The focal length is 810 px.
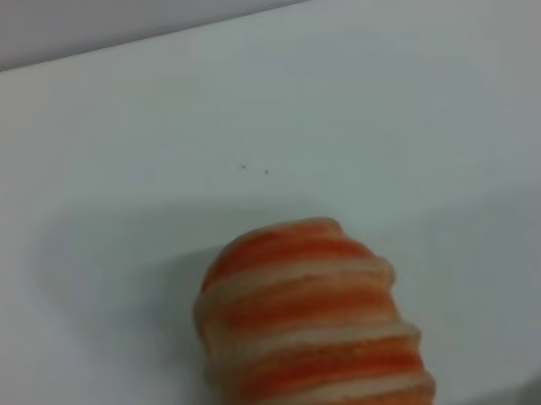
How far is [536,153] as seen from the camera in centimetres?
29.2

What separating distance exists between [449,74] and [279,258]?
11.6 centimetres

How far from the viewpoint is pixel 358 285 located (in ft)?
0.748

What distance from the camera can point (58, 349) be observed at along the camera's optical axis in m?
0.249

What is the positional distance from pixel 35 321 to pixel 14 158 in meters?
0.060

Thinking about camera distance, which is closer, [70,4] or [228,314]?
[228,314]

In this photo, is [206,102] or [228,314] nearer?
[228,314]

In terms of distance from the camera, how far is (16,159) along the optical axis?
27.7cm

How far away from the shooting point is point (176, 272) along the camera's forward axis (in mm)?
263

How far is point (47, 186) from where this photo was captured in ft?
0.898

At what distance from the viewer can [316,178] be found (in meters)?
0.282

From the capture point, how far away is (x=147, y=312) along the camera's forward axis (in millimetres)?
256

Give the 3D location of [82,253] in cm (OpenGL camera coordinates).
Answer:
(-6.1, -1.7, -26.4)

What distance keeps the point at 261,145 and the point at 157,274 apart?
6.0 centimetres

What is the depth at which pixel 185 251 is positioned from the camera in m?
0.266

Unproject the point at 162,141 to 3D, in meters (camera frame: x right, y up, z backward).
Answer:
(-0.038, 0.021, -0.284)

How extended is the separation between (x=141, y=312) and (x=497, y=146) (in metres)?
0.137

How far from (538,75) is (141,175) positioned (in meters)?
0.149

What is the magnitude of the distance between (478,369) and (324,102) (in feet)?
0.351

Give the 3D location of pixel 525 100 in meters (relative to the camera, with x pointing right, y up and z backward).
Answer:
(0.091, 0.036, -0.301)
